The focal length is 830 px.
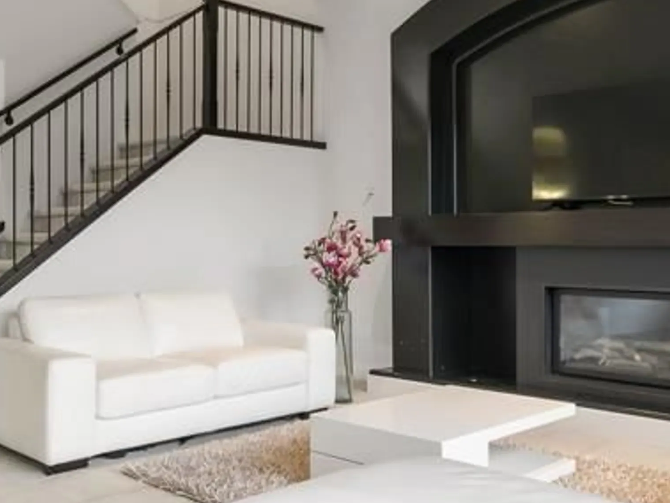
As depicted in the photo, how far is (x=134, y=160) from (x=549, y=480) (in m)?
4.26

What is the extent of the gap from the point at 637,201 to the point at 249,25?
140 inches

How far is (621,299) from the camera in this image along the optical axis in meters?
4.65

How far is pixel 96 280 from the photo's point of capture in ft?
15.9

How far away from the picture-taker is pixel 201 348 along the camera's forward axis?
15.1ft

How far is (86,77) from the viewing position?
22.0 feet

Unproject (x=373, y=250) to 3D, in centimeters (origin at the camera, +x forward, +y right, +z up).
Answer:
(540, 23, 0)

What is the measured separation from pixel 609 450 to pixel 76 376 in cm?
246

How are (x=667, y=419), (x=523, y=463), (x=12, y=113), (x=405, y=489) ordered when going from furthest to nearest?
(x=12, y=113)
(x=667, y=419)
(x=523, y=463)
(x=405, y=489)

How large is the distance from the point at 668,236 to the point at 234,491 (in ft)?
8.20

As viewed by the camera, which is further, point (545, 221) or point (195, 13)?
point (195, 13)

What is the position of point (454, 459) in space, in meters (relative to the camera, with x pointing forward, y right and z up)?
(2.51, 0.35, -0.62)

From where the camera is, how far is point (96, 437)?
356 cm

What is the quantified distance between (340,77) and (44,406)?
11.6ft

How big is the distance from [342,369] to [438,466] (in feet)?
12.6

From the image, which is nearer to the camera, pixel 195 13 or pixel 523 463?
pixel 523 463

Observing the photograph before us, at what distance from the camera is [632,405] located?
14.5 feet

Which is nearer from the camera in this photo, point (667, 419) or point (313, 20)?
point (667, 419)

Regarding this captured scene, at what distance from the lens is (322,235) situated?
6.17 m

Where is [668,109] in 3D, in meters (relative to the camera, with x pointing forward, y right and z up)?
(4.41, 1.68, 0.72)

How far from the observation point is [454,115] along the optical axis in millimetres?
5471

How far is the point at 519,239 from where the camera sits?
4.80 metres

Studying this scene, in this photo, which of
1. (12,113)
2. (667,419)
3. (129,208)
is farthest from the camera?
(12,113)
